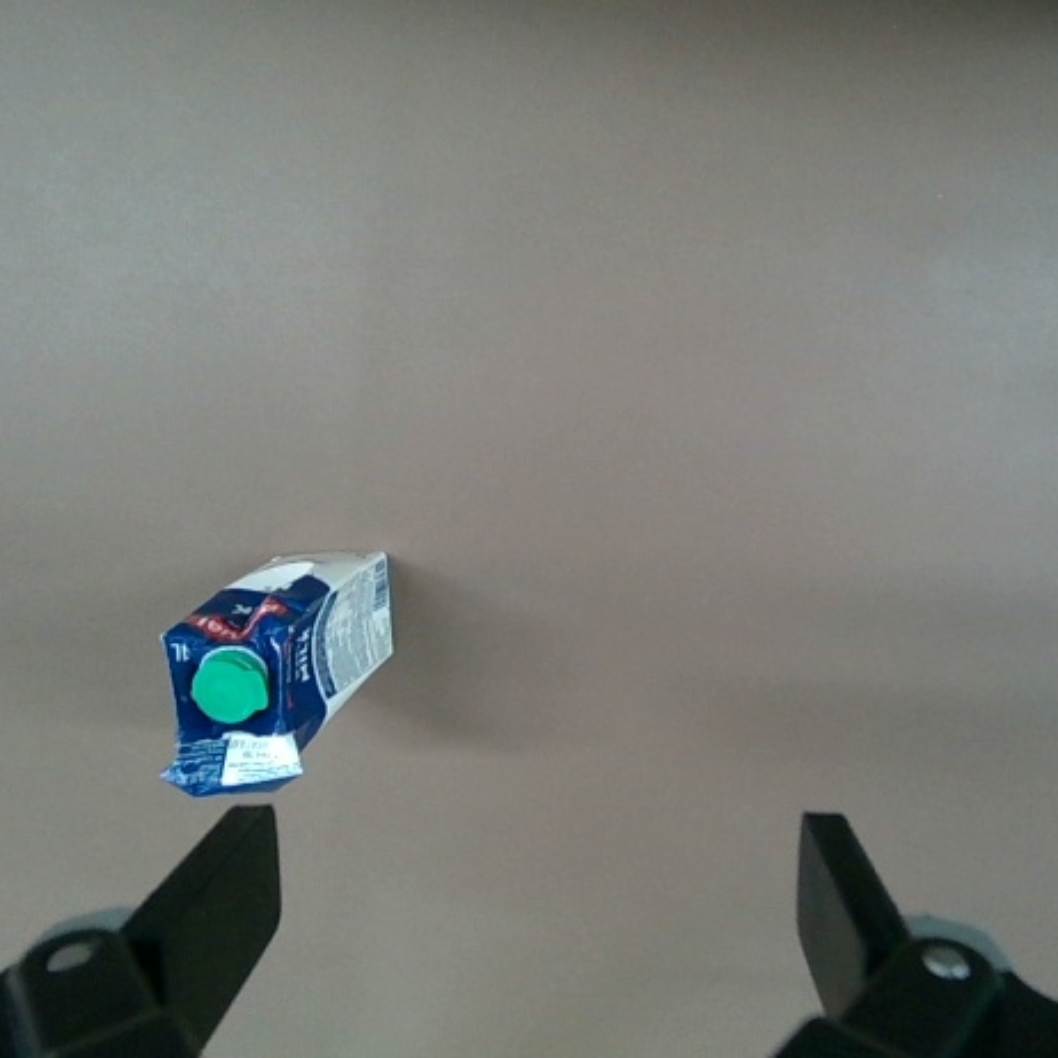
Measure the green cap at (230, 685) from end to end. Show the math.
Physical size ≈ 3.4 cm
Edge pixels: (230, 646), (230, 722)
Size in pixels = 722 - 646 = 76 px
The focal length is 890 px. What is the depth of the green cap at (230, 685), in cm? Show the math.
Depth = focal length * physical size / size in pixels = 890 * 3.4 / 76 = 39.8 cm
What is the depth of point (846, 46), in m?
0.543
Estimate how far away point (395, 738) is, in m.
0.603
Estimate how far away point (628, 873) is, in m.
0.622
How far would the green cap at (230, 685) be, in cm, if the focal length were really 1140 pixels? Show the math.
Depth = focal length * physical size / size in pixels = 1140 * 3.4 / 76 = 51.0 cm
